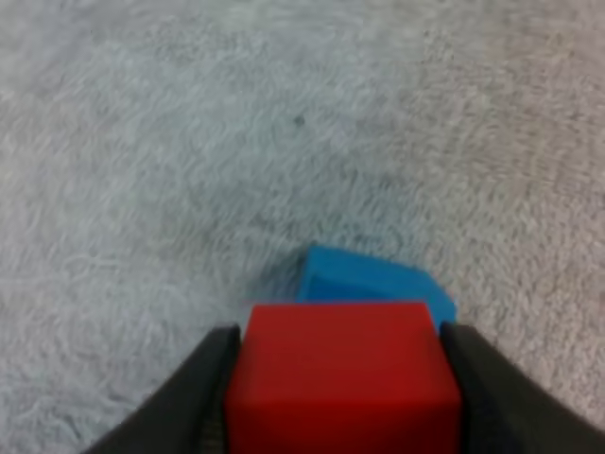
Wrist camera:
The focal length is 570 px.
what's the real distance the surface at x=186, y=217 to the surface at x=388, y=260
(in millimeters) roughly 67 mm
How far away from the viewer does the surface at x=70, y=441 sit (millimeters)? roughly 199 mm
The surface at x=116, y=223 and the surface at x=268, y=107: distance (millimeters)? roughly 61 mm
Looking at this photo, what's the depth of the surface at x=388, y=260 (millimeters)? roughly 189 mm
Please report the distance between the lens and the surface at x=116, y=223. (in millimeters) roughly 186 mm
